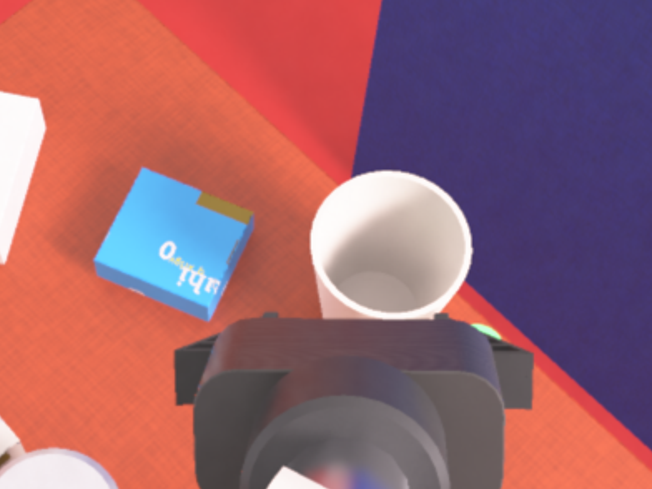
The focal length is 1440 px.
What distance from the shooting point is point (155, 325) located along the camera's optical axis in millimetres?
867

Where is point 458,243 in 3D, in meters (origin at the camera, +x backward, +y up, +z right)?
(-0.793, 0.000, 0.072)

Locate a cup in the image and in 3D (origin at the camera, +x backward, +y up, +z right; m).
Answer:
[388, 248], at (-0.860, -0.002, 0.037)

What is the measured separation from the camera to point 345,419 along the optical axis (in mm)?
459

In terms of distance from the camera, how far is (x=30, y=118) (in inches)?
34.39

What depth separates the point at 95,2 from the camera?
0.955m

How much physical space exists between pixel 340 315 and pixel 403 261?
87 millimetres

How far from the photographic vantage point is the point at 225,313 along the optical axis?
87.3 cm

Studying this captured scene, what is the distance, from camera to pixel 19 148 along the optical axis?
865 mm

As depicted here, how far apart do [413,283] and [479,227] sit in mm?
830

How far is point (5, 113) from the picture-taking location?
34.40 inches

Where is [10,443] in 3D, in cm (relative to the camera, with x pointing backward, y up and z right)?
(-79.2, -11.0, -17.4)

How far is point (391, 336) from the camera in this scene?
0.538 metres
